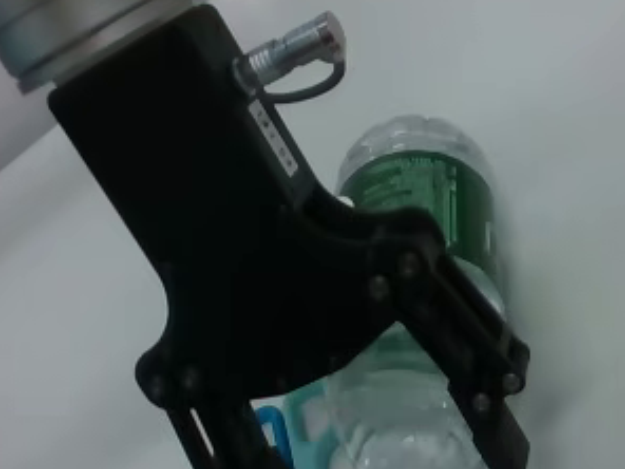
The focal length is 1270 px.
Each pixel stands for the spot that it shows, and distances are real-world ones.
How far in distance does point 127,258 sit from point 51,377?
73mm

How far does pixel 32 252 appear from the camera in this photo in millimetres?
713

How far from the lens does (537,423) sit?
15.65 inches

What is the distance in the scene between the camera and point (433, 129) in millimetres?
451

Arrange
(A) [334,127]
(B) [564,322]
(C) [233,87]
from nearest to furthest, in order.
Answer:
(C) [233,87] → (B) [564,322] → (A) [334,127]

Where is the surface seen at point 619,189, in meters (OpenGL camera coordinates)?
(0.110, 0.016, -0.454)

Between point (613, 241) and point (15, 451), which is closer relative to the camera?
point (613, 241)

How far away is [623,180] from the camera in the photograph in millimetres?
456

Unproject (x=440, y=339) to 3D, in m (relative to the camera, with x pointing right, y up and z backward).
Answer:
(0.031, -0.026, -0.310)

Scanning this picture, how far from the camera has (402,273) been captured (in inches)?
11.68

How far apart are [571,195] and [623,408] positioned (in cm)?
11.2

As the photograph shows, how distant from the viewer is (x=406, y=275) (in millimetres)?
297

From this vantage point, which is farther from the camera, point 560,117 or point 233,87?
point 560,117

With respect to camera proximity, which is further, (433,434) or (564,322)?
(564,322)

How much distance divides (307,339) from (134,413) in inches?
9.91

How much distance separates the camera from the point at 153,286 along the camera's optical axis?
1.989 feet

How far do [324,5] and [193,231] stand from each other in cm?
44.0

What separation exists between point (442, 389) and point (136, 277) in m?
0.281

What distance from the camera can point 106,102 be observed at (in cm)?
28.4

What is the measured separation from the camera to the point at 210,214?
0.963 ft

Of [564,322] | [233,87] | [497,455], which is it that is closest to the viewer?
[233,87]

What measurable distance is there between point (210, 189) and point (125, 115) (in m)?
0.024

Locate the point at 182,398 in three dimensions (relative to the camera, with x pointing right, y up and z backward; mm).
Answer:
(-32, -41, -318)
